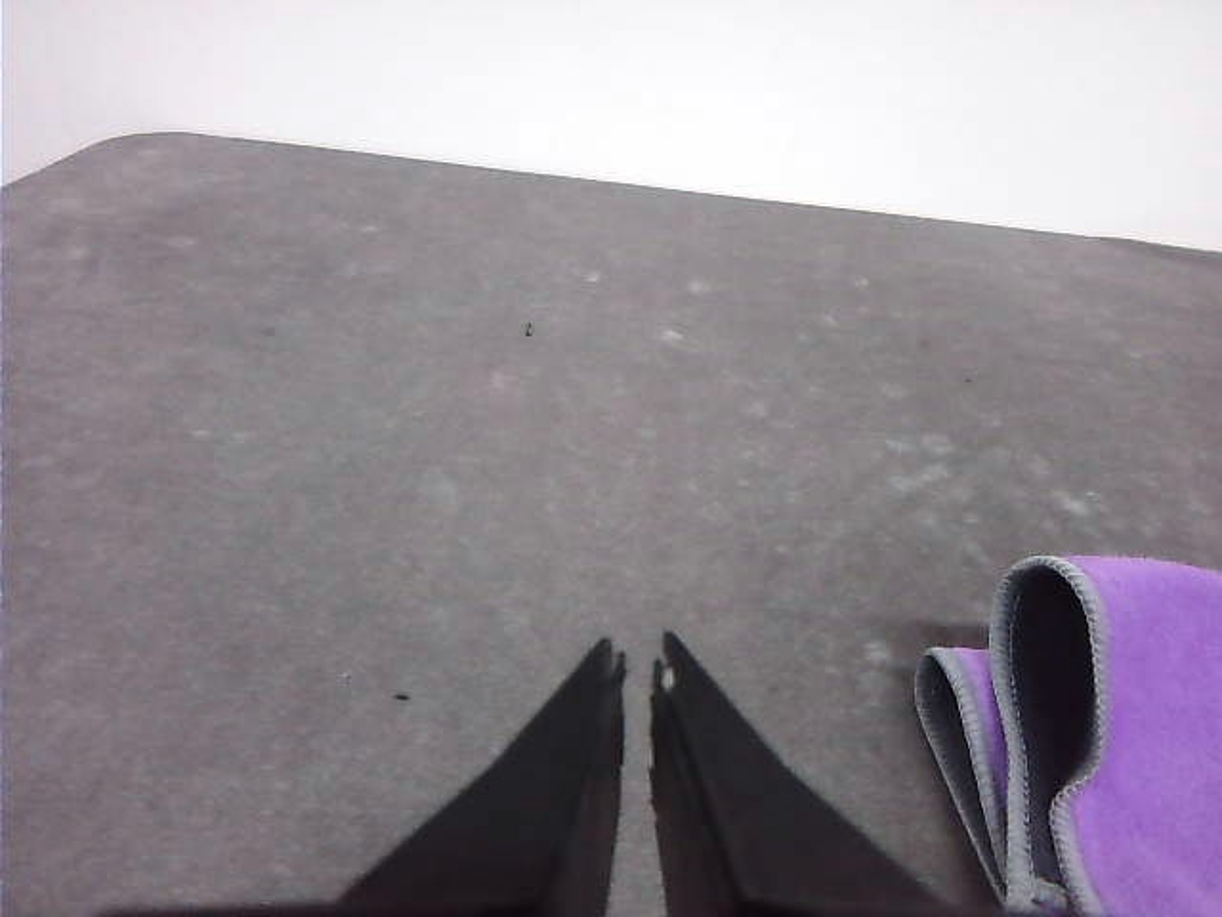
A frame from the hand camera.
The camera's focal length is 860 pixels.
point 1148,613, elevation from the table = 5 cm
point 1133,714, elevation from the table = 3 cm
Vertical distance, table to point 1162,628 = 5 cm
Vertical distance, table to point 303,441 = 0 cm
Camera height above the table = 21 cm
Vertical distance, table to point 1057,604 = 5 cm
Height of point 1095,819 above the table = 2 cm
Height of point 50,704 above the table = 0 cm
